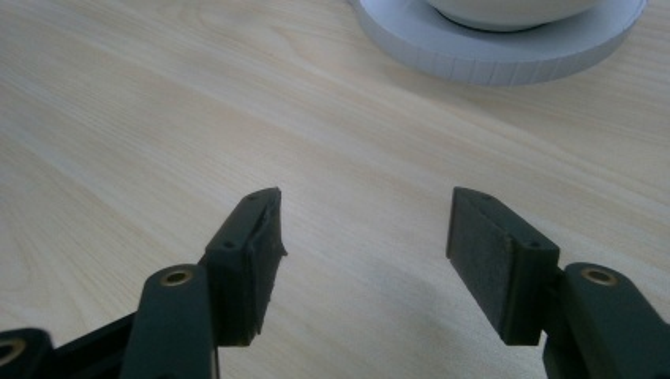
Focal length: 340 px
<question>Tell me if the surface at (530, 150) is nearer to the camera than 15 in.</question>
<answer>Yes</answer>
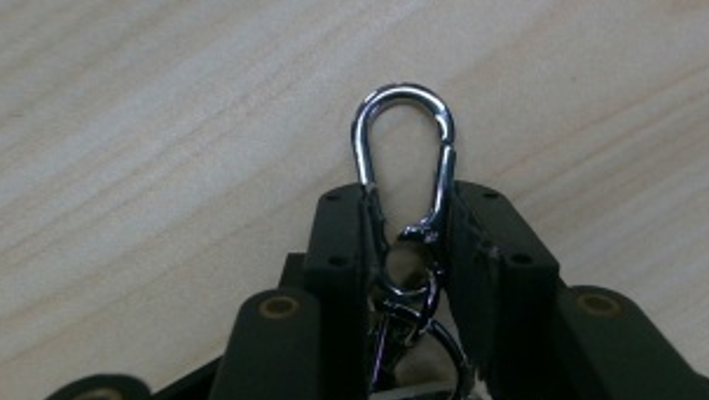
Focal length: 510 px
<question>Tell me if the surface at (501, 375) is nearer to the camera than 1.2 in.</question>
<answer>No</answer>
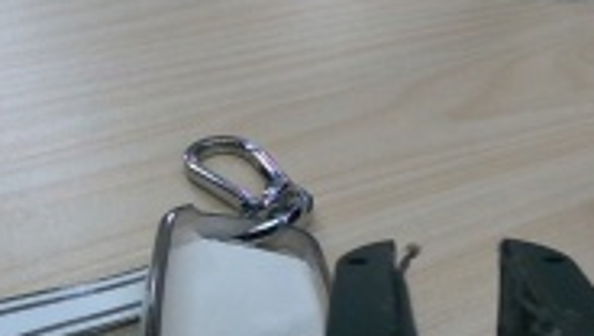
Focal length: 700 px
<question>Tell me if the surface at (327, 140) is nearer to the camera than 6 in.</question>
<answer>No</answer>
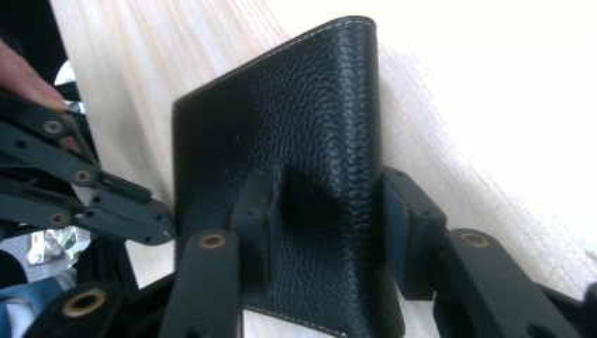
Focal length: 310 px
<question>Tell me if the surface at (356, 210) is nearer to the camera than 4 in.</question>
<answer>Yes</answer>
